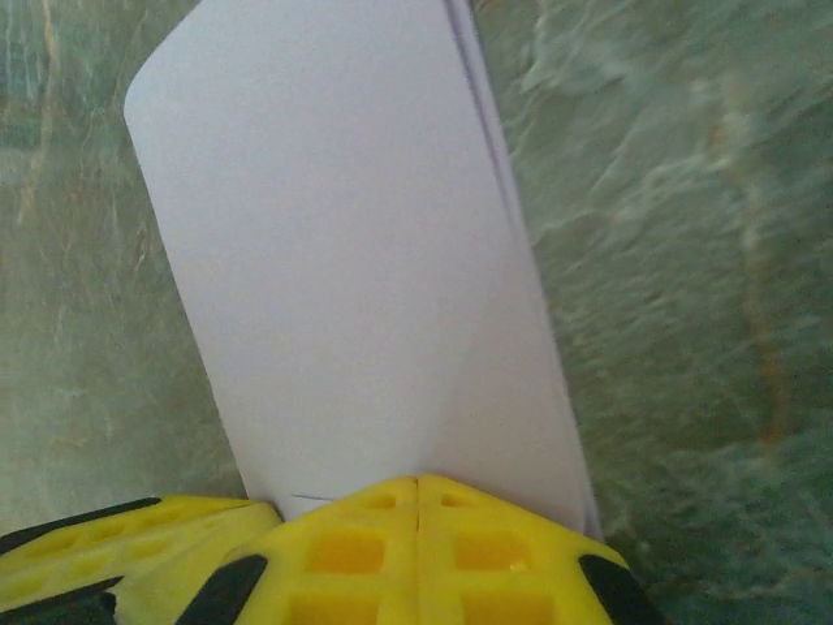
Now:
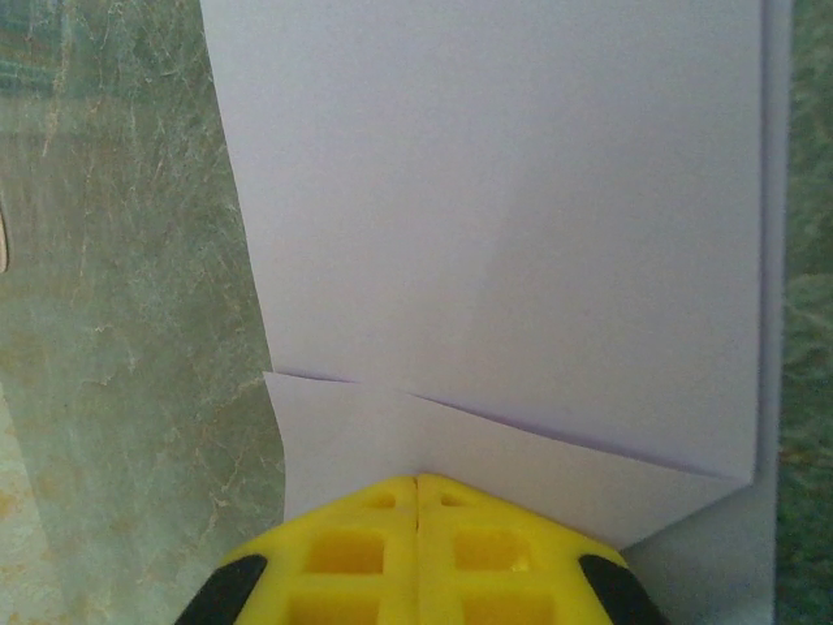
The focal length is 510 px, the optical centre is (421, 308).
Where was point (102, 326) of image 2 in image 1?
[78, 391]
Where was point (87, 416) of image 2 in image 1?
[60, 472]
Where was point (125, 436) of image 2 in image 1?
[101, 497]
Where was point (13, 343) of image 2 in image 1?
out of view
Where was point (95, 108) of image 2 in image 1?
[75, 194]
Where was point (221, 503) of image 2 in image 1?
hidden
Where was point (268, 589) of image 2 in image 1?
on the gripper
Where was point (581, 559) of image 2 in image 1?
on the gripper
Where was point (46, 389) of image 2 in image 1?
[13, 441]
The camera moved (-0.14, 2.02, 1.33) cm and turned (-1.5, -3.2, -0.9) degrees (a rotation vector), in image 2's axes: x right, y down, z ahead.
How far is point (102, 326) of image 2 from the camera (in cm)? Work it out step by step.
Same point in image 1: (78, 391)
Lens distortion: small
With the camera's turn undone = (78, 391) rotated by (1.5, 3.2, 0.9) degrees = (118, 370)
Disparity in y = 370 - 326 = 44 px
Pixels from centre = 370 - 308 = 62 px
Depth = (focal length · move down - pixels from centre · move ahead) / disparity = (510 · 2.02 - 62 · 1.33) / 44 = (1030.2 - 82.46) / 44 = 947.74 / 44 = 21.5 cm
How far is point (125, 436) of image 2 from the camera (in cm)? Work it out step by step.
Same point in image 1: (101, 497)
Lens distortion: small
With the camera's turn undone = (101, 497) rotated by (1.5, 3.2, 0.9) degrees = (139, 472)
Disparity in y = 472 - 436 = 36 px
Pixels from centre = 472 - 308 = 164 px
Depth = (focal length · move down - pixels from centre · move ahead) / disparity = (510 · 2.02 - 164 · 1.33) / 36 = (1030.2 - 218.12) / 36 = 812.08 / 36 = 22.6 cm
